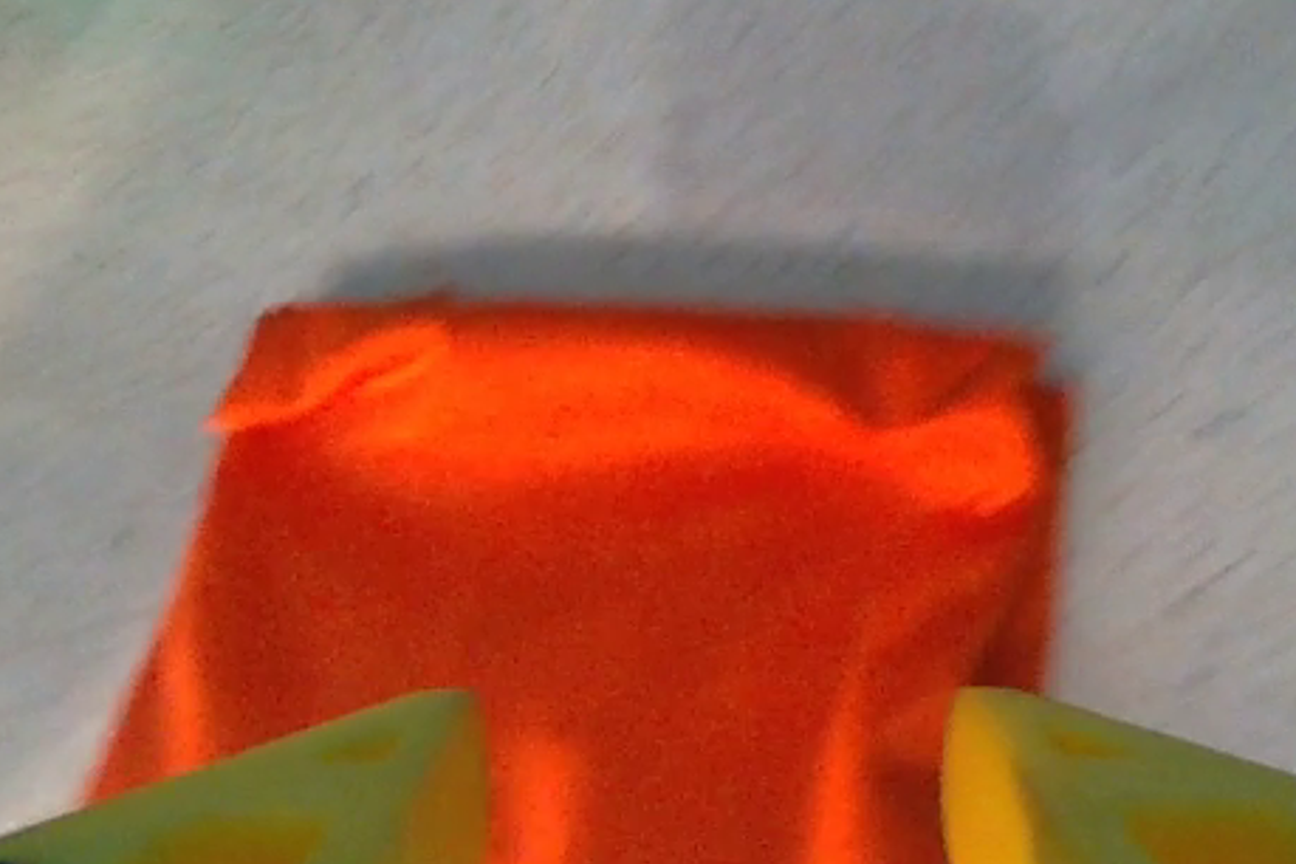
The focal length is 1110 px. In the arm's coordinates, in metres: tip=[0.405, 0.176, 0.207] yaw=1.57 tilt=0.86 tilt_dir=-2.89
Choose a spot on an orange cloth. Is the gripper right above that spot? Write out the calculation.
Orange cloth: at (715, 552)
Where the gripper would land: (944, 752)
Gap right in the image: about -0.048 m
Gap up in the image: about 0.047 m
Image right, in the arm's axes = (cos(yaw), sin(yaw)) = (cos(1.57), sin(1.57)) = (0.001, 1.000)
Image up, in the arm's axes = (-sin(yaw), cos(yaw)) = (-1.000, 0.001)
Move = gap right * image right + gap up * image up = -0.048 * (0.001, 1.000) + 0.047 * (-1.000, 0.001) = (-0.047, -0.048) m
Target = tip + move = (0.405, 0.176) + (-0.047, -0.048) = (0.358, 0.128) m
Distance to move = sqrt((-0.047)^2 + (-0.048)^2) = 0.067 m
Lined up (within 0.02 m)? 0.067 >= 0.02, so no
